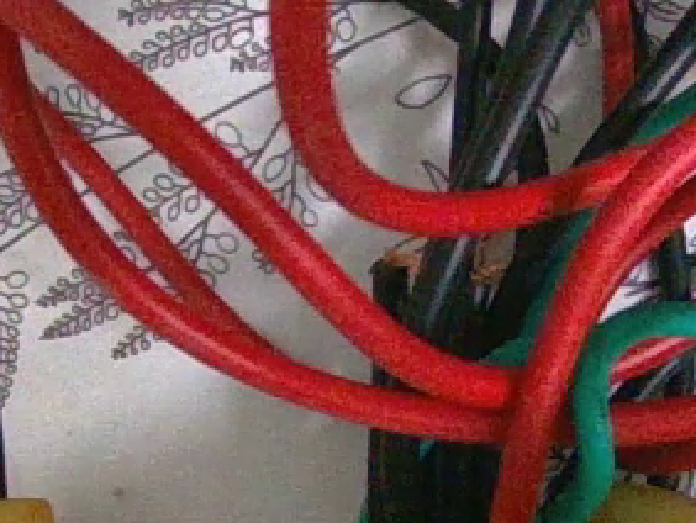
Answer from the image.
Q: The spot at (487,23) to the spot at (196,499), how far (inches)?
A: The vector from the spot at (487,23) to the spot at (196,499) has a length of 2.4 in.
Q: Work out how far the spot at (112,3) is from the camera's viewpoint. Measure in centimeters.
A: The camera sees the spot at (112,3) at a depth of 10.7 cm.
